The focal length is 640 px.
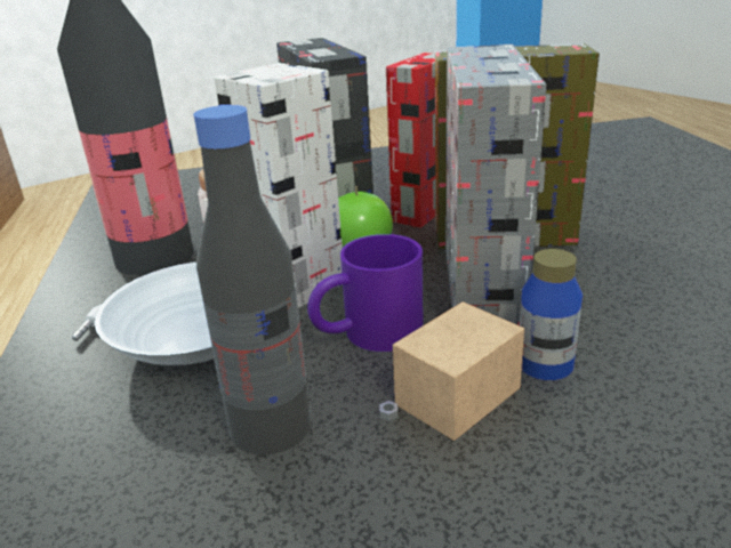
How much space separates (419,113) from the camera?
0.702 m

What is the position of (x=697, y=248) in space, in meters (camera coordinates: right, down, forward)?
(0.352, -0.027, 0.682)

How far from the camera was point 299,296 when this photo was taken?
61.3 centimetres

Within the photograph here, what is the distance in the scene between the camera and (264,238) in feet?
1.261

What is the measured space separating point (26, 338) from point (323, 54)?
413 millimetres

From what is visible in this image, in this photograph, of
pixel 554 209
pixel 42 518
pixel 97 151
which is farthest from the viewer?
pixel 554 209

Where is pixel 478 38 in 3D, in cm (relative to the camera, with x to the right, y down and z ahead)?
(35.6, -74.5, 203.2)

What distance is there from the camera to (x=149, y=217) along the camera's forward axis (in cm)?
67.0

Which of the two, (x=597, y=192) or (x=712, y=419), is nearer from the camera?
(x=712, y=419)

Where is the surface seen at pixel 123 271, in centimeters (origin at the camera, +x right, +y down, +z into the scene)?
(-26.4, -0.3, 70.2)

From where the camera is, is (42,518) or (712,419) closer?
(42,518)

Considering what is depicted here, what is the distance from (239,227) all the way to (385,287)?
0.560ft

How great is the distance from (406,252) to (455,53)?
0.185 metres

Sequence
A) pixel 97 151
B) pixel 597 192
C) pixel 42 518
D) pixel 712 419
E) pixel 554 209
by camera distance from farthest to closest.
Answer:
pixel 597 192 > pixel 554 209 > pixel 97 151 > pixel 712 419 > pixel 42 518

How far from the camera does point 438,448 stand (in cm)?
44.3

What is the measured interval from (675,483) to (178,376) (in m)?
0.375

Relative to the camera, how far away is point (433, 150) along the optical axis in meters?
0.748

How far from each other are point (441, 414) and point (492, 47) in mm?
344

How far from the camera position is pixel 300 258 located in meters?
0.599

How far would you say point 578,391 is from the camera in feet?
1.600

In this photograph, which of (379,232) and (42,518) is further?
(379,232)

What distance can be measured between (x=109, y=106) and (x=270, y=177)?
7.43 inches

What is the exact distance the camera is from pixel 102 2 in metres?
0.591
